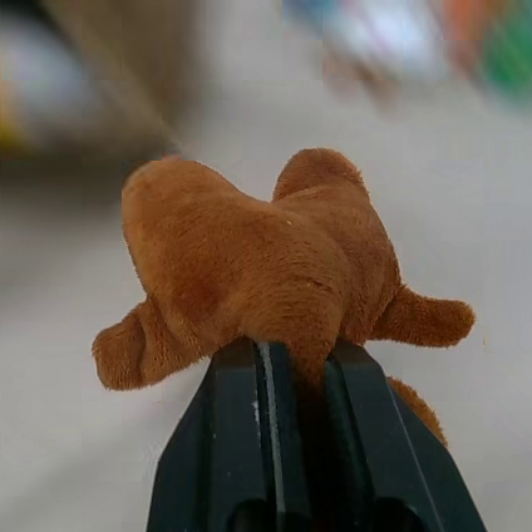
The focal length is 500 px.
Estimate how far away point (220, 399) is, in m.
0.068
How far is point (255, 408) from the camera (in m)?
0.067
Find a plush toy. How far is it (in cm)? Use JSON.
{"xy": [296, 270], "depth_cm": 9.3}
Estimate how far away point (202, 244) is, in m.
0.107
